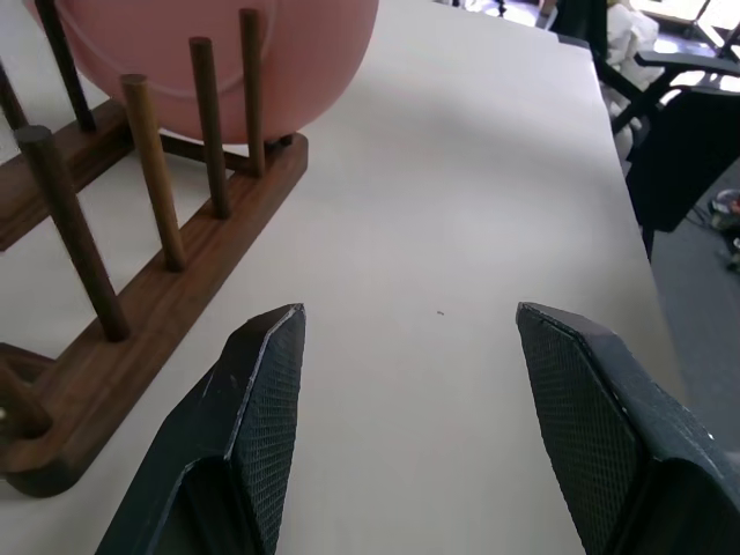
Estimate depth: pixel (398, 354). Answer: 190 mm
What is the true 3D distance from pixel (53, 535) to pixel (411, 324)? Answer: 143 mm
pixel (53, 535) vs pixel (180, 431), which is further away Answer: Pixel (53, 535)
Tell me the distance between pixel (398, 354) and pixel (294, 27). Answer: 144 mm
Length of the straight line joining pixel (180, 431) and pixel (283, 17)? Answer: 179 mm
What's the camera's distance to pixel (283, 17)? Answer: 186 mm
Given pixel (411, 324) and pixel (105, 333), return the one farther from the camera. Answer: Pixel (411, 324)
